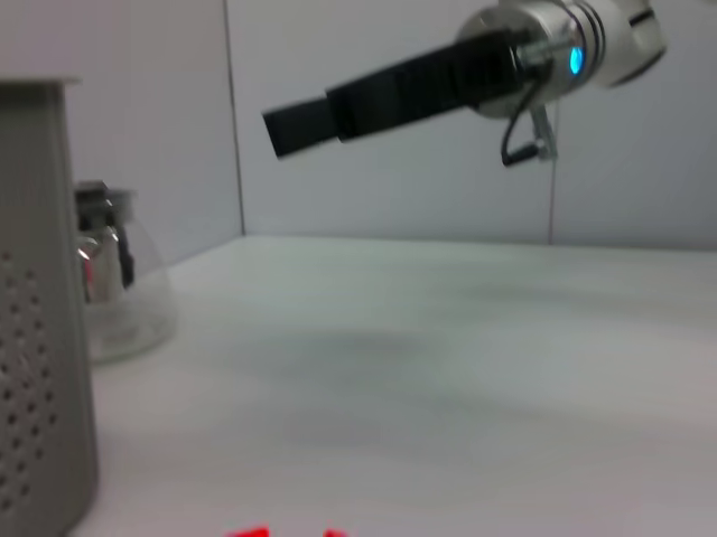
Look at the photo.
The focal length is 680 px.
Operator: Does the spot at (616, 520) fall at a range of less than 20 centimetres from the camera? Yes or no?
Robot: No.
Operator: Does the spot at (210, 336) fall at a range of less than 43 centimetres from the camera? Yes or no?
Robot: No.
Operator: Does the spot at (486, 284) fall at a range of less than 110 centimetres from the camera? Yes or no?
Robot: Yes.
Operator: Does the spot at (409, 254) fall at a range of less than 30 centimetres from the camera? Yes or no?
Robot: No.
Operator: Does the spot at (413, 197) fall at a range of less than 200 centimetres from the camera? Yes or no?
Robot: Yes.
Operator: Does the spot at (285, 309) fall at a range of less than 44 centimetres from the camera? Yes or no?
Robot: No.
